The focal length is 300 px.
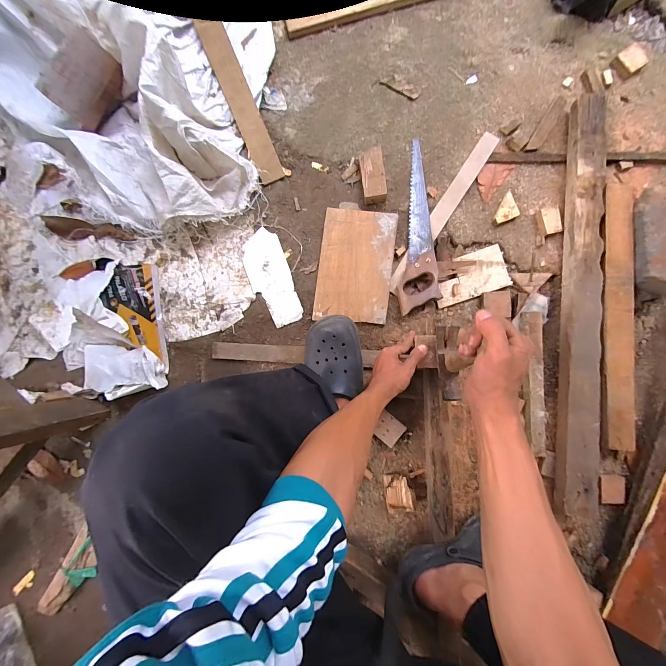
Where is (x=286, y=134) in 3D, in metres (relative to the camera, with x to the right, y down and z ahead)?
(-0.115, -0.491, 0.749)

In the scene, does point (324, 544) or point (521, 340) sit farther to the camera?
point (521, 340)

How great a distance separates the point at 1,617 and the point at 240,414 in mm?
965

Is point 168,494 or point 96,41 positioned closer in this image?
point 168,494

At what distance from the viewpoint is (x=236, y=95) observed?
0.73 metres

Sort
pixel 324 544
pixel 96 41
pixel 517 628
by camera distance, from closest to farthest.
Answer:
pixel 324 544, pixel 517 628, pixel 96 41

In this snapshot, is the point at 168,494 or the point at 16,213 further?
the point at 16,213

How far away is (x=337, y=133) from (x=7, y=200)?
0.88 meters

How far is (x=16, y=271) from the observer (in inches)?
30.43

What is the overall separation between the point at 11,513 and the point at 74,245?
2.211 feet

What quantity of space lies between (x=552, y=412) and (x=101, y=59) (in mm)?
1263

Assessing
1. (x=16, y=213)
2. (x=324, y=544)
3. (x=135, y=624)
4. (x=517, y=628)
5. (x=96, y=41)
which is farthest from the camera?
(x=16, y=213)

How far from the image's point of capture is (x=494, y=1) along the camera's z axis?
74.3 centimetres

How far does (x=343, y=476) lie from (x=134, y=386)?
0.62 metres

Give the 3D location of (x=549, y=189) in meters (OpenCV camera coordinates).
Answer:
(0.502, -0.334, 0.701)

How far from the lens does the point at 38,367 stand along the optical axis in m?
0.74

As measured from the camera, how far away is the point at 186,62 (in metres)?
0.74

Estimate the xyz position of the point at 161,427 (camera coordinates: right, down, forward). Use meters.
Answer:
(-0.117, 0.064, 0.203)

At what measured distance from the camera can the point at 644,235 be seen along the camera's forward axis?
61.5cm

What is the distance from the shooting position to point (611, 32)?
74.6 centimetres

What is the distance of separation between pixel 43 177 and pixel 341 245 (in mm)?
792

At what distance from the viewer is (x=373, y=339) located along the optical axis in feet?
2.31

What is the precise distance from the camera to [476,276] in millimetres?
700
